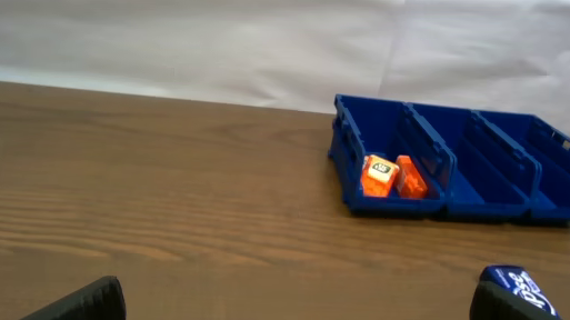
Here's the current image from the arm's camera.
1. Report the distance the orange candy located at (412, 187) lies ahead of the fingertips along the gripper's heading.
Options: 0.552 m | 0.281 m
0.281 m
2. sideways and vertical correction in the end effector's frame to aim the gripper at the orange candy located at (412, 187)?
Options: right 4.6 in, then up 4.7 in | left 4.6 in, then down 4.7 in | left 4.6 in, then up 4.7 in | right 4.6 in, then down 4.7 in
right 4.6 in, then down 4.7 in
